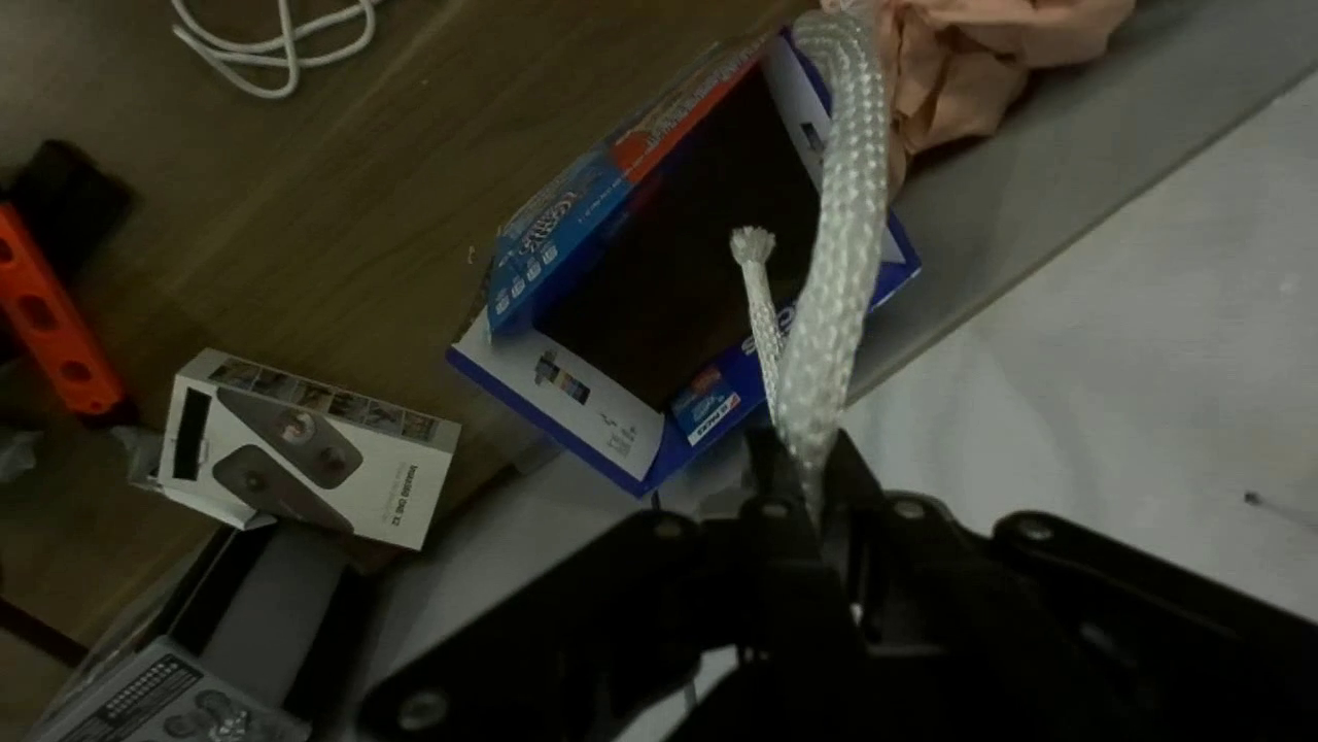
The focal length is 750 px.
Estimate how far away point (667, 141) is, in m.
0.42
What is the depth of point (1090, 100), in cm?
56.8
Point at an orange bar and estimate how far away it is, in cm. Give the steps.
Location: (47, 323)
Opposite edges: (15, 331), (69, 297)
Size in pixels = √((69 - 15)² + (331 - 297)²) = 64 px
Physical size ≈ 5.1 cm
Depth = focal length × physical size / size in pixels = 750 × 5.1 / 64 = 59.8 cm
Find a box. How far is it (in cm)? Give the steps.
Location: (285, 446)
Opposite edges: (283, 515), (324, 384)
Size in pixels = √((324 - 283)² + (515 - 384)²) = 137 px
Physical size ≈ 12.2 cm
Depth = focal length × physical size / size in pixels = 750 × 12.2 / 137 = 66.8 cm
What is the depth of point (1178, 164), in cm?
45.0
